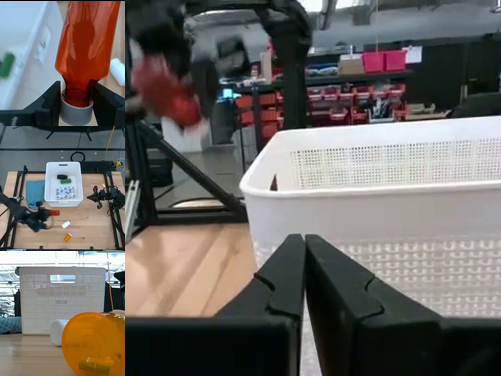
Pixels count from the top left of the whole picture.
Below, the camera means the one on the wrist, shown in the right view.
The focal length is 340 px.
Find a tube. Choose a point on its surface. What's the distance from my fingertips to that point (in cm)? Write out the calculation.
Where the fingertips would meet: at (301, 247), depth ≈ 10.9 cm
Tube: at (168, 89), depth ≈ 38.1 cm
Ahead = object depth − fingertip depth = 38.1 − 10.9 = 27.2 cm
Right of the fingertips ≈ -12.3 cm
Down from the fingertips ≈ -13.2 cm
Total distance = √(ahead² + right² + down²) = √(27.2² + (-12.3)² + (-13.2)²) = 32.6 cm
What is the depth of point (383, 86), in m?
2.054
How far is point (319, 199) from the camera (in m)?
0.141
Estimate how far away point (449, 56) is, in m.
3.370
